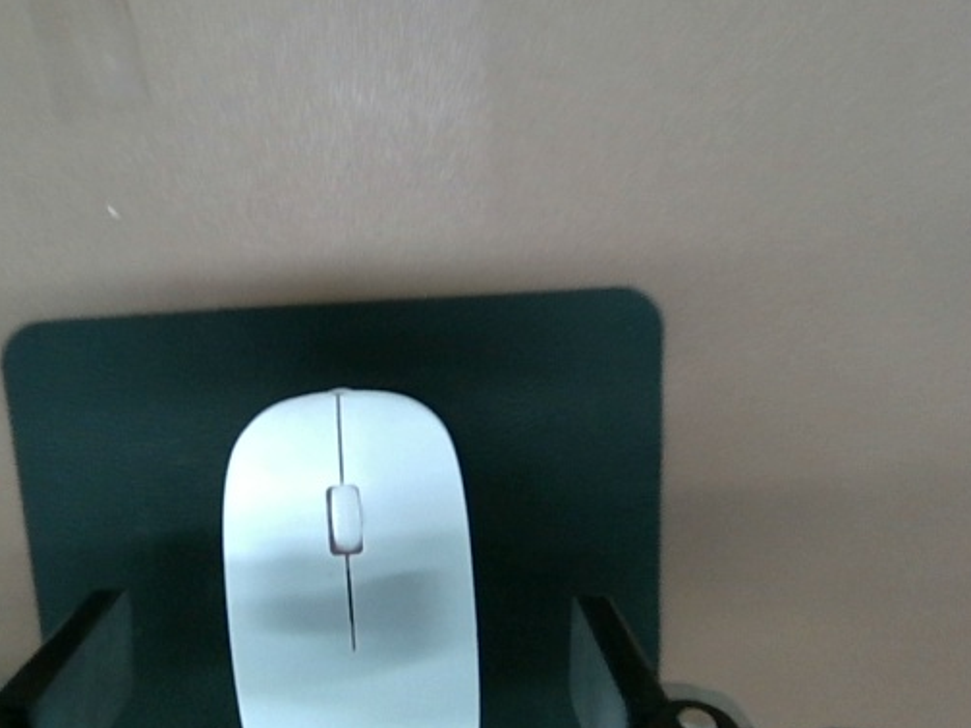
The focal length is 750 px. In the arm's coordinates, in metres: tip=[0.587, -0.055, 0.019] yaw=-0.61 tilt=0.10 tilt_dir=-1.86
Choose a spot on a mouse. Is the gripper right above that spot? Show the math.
Mouse: pixel (346, 584)
Where the gripper would land: (354, 576)
Error right in the picture ≈ -0.001 m
Error up in the picture ≈ -0.002 m
Picture right, in the arm's axes = (cos(yaw), sin(yaw)) = (cos(-0.61), sin(-0.61)) = (0.820, -0.573)
Picture up, in the arm's axes = (-sin(yaw), cos(yaw)) = (0.573, 0.820)
Move = error right × picture right + error up × picture up = -0.001 × (0.820, -0.573) + (-0.002) × (0.573, 0.820) = (-0.002, -0.001) m
New position = tip + move = (0.587, -0.055) + (-0.002, -0.001) = (0.585, -0.056) m
Distance to move = √((-0.002)² + (-0.001)²) = 0.002 m
Lined up (within 0.02 m)? 0.002 < 0.02, so yes
